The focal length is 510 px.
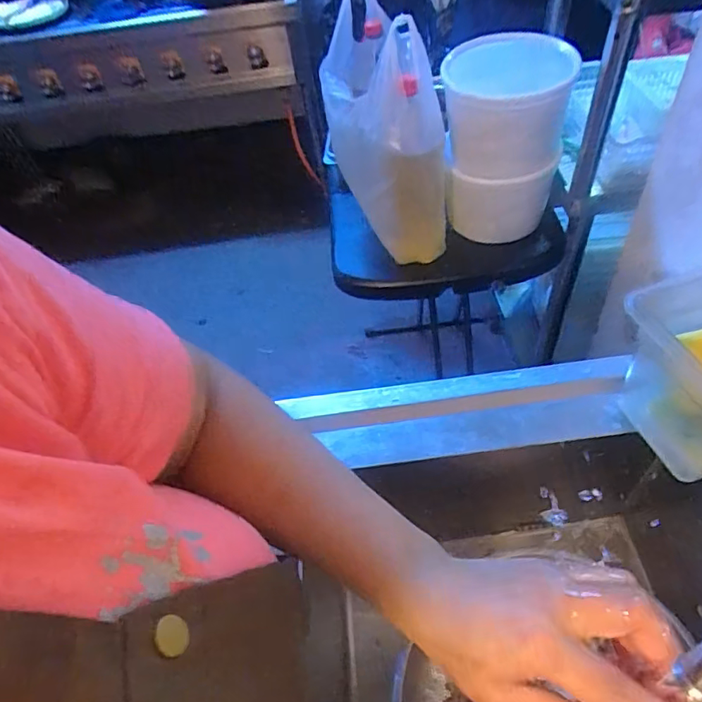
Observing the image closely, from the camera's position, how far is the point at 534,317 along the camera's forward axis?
1553 mm

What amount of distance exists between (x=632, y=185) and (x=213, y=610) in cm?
99.9

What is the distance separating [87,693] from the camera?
0.540 ft

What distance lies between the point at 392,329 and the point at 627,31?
1109 mm

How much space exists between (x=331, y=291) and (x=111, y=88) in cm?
109.7

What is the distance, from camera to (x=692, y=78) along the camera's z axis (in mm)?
647

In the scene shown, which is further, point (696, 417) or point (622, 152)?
point (622, 152)

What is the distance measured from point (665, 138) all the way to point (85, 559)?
841mm

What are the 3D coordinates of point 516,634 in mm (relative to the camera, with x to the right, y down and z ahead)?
(86, 147, 246)

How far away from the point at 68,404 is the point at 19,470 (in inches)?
1.76

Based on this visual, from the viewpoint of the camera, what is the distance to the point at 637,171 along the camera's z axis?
2.944 feet

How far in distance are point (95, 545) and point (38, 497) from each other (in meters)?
0.030

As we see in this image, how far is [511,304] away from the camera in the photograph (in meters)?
1.558

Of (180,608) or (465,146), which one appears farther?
(465,146)

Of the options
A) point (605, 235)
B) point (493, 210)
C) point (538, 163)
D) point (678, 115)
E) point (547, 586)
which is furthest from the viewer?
point (605, 235)

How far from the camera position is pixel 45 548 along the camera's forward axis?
17.7 cm

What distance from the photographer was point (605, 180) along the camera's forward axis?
0.902 metres

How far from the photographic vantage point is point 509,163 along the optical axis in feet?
2.806

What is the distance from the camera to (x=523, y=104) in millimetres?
788

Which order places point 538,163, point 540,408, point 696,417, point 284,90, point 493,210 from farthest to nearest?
1. point 284,90
2. point 493,210
3. point 538,163
4. point 540,408
5. point 696,417

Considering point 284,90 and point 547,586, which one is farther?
point 284,90

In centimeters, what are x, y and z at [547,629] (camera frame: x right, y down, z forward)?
(10.1, 14.3, 24.3)

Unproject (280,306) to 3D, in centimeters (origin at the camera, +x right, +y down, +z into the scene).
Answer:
(-24.7, -15.4, 192.1)
